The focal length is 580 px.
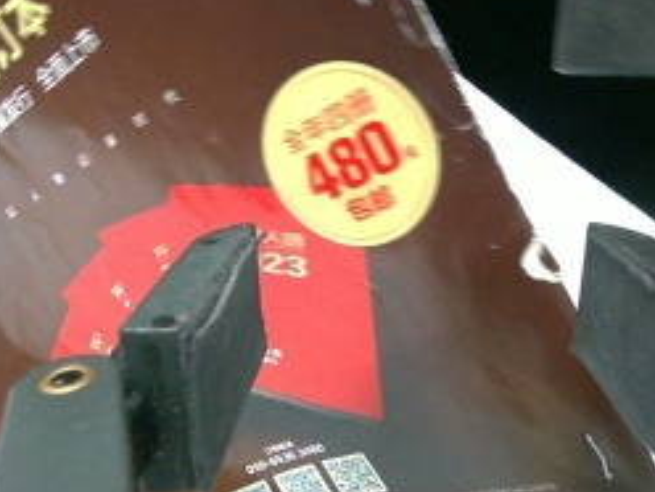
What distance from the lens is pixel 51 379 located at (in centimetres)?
6.8

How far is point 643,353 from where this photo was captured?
0.08 meters

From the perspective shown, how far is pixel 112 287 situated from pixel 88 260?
0.01 meters

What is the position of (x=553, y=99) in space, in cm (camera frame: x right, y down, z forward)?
(19.6, -12.8, 47.9)

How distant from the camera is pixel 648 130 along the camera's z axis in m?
0.43

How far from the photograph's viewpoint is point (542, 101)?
1.597 ft

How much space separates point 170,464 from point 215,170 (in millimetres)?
89

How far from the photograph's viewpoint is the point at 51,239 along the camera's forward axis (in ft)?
0.58

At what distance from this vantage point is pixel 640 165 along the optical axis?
1.437 feet

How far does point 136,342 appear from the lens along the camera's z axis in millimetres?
70

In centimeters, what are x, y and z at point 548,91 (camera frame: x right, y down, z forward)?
(19.2, -13.5, 48.0)

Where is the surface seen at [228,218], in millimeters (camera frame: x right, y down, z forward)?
(-25, -7, 150)

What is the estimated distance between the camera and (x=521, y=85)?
496mm

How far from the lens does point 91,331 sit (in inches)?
7.13
